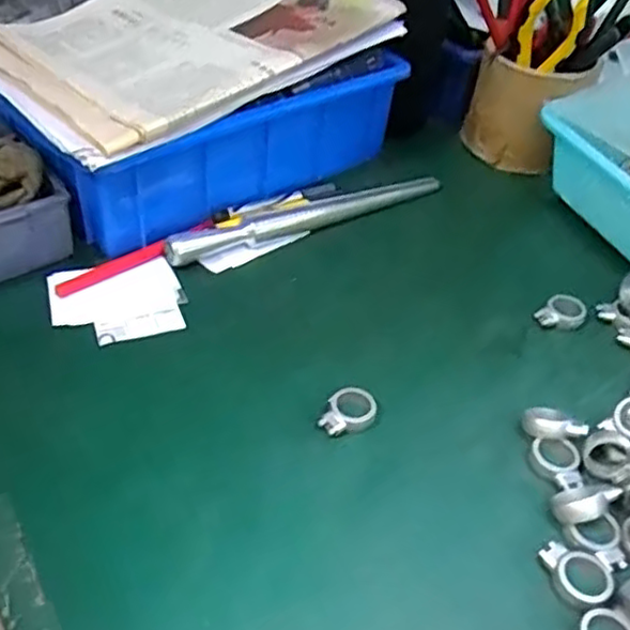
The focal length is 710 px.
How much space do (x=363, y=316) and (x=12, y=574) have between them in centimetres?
25.4

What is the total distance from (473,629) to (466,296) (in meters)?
0.24

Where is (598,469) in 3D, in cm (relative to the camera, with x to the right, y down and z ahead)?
(15.2, 8.2, 38.4)

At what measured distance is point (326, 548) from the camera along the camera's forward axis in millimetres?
348

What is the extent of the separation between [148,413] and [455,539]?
0.582ft

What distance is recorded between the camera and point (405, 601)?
0.33 metres

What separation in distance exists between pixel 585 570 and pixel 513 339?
16.8 cm

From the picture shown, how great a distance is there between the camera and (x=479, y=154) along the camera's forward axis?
0.62 metres

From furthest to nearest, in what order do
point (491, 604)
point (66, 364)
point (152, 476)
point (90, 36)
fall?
point (90, 36) → point (66, 364) → point (152, 476) → point (491, 604)

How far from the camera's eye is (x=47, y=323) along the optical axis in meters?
0.45

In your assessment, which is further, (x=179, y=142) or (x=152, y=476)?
(x=179, y=142)

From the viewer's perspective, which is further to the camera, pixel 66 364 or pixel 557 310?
pixel 557 310

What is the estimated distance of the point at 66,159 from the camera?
0.44m

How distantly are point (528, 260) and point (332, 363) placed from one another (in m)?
0.20

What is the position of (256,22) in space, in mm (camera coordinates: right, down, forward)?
(-45, -224, 541)

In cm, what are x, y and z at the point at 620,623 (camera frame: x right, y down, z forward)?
(13.6, 13.7, 32.0)

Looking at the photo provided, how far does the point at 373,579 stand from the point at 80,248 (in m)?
0.30

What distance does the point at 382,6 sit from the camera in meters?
0.53

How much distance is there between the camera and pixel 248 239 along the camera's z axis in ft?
1.66

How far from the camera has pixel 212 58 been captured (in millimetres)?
506

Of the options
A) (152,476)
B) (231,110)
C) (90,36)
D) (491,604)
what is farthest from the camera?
(90,36)

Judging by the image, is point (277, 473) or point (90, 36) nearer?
point (277, 473)

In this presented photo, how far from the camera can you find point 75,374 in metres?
0.42
